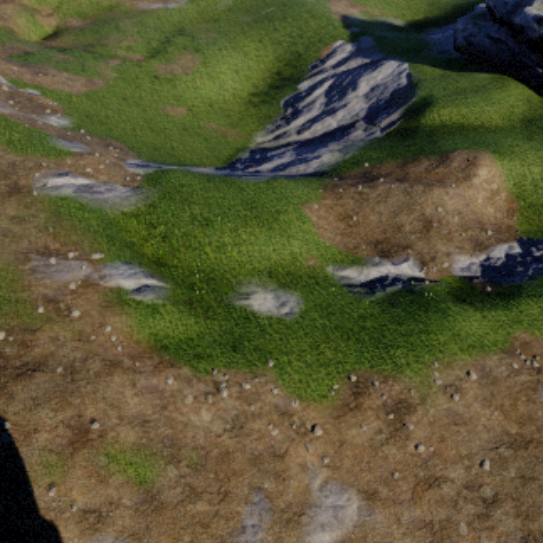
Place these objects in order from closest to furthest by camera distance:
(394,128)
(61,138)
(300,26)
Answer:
(61,138)
(394,128)
(300,26)

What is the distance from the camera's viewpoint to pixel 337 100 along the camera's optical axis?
3823 centimetres

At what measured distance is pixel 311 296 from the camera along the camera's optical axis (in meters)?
21.7

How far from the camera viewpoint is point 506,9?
3481 centimetres

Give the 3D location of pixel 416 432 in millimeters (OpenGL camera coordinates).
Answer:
(4431, -4934, -17664)

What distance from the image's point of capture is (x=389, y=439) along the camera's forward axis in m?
17.4

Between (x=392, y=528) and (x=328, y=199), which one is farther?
(x=328, y=199)

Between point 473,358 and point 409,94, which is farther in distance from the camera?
point 409,94

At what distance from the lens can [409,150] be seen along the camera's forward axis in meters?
30.8

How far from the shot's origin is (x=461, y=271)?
24.4 meters

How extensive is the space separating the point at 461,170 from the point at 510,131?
5333 mm

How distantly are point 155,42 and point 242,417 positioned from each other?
36.4m

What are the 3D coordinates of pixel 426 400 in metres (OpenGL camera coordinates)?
(4.97, -4.12, -18.42)

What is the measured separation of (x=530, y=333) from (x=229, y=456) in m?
12.4

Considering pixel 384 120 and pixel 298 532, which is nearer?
pixel 298 532

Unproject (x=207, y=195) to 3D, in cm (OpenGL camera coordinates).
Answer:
(-310, 368, -2516)

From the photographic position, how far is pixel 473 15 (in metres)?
41.1

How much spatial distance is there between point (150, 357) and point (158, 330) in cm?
121

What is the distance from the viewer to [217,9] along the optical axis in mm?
48926

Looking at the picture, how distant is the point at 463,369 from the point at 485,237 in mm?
9097

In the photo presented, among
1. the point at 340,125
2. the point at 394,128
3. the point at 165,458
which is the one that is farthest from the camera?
the point at 340,125

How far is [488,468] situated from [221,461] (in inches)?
317

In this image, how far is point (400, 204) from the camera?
88.9 feet
